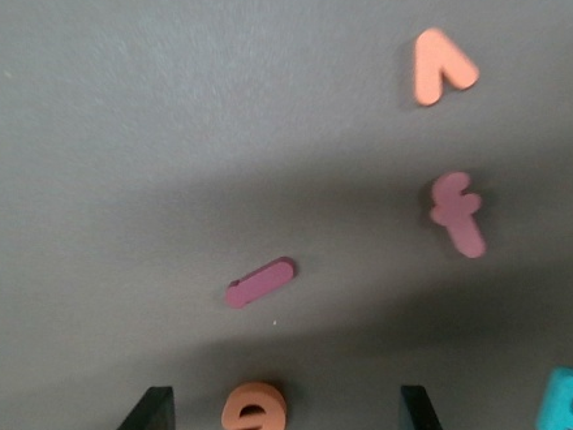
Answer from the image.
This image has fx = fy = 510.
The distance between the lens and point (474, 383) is 203 millimeters.
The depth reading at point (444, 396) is 204 millimeters.
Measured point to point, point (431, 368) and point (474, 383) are 20 millimeters apart.
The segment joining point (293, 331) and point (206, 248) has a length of 48 millimeters.
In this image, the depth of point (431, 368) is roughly 202 millimeters.
